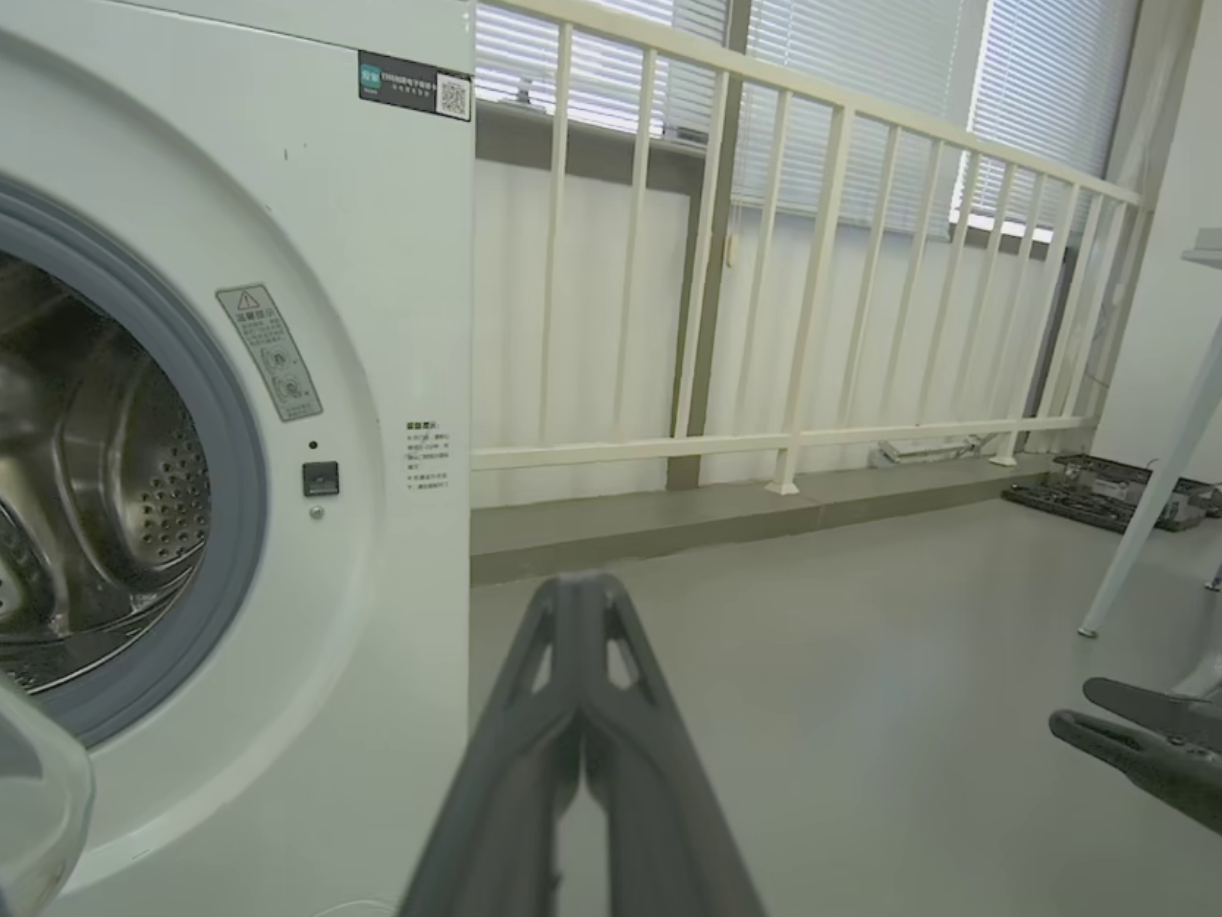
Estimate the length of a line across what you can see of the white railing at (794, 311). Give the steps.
Actual span ≈ 94.7 cm
Edge pixels: (781, 492), (811, 76)
Apparent span = √((811 − 781)² + (492 − 76)²) = 417 px
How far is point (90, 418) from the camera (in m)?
0.637
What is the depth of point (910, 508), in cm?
202.3
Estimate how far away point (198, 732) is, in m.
0.454
